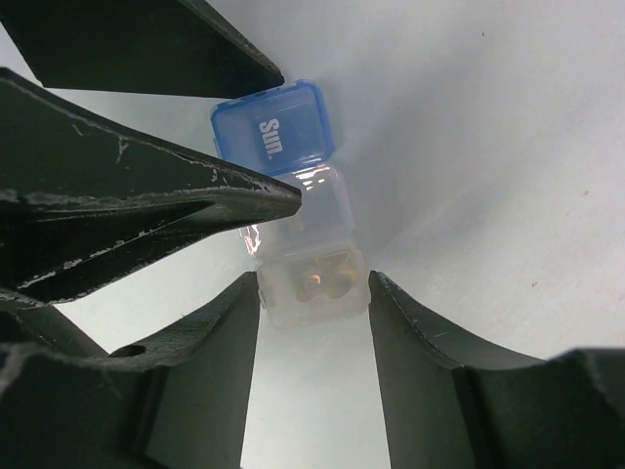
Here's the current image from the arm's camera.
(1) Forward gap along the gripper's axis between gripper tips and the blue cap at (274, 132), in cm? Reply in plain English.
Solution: Along where the gripper points, the separation between its tips and the blue cap at (274, 132) is 3.6cm.
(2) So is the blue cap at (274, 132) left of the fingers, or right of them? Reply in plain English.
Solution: To center on the blue cap at (274, 132), the arm must translate left.
